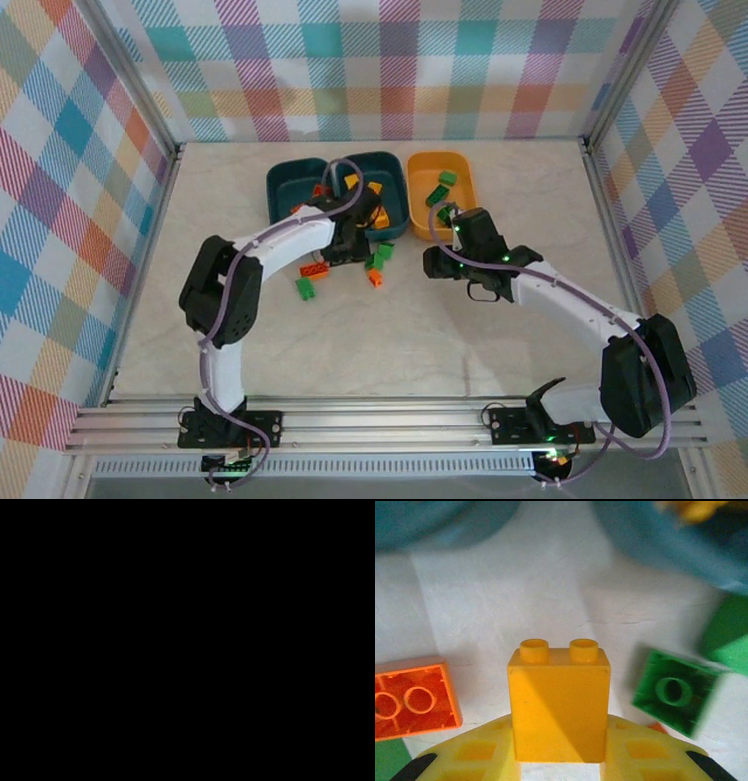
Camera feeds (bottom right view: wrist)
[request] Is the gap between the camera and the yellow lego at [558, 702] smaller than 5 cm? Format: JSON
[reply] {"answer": false}
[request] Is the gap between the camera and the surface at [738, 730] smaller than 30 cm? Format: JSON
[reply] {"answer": true}
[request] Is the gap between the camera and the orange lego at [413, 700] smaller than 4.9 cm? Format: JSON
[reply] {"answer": false}
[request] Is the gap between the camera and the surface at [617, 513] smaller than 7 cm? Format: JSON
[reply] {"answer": false}
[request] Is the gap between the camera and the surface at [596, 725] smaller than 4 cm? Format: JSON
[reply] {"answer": false}
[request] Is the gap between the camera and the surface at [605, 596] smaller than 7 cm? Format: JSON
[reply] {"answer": false}
